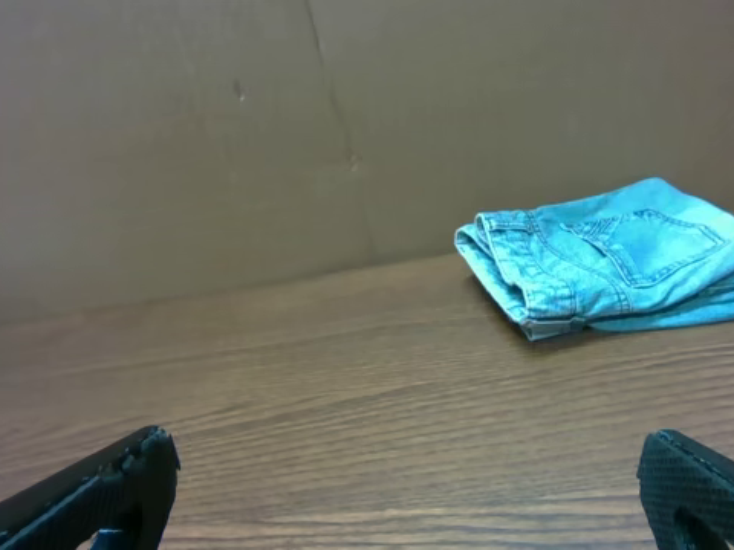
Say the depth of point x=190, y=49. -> 55.1 centimetres
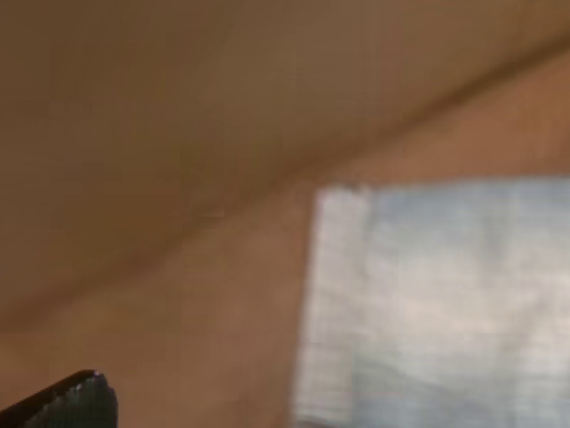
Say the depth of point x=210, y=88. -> 31.1 centimetres
